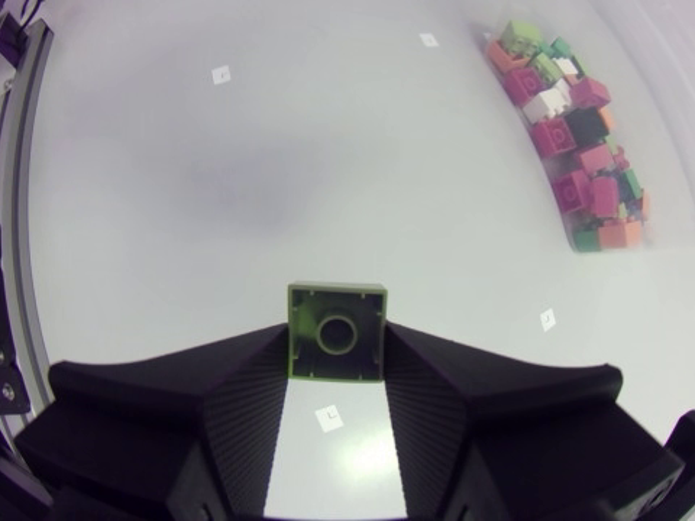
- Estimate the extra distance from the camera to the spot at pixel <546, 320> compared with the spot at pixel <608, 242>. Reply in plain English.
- 0.039 m more distance.
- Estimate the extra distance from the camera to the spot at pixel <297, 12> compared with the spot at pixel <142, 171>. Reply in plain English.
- 0.034 m more distance.
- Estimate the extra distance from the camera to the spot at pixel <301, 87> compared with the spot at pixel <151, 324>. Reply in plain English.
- 0.035 m more distance.
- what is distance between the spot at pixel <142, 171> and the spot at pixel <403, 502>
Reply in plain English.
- Best guess: 0.334 m.
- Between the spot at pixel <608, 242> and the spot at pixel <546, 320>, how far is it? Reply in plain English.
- They're about 0.086 m apart.
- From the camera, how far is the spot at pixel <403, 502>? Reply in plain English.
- It's about 0.210 m away.
